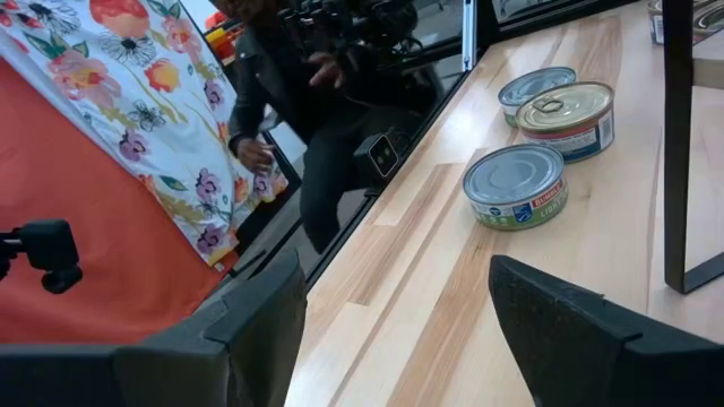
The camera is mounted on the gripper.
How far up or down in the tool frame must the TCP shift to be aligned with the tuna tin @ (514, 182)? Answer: Down by 32 mm
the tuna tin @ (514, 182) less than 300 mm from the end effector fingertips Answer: Yes
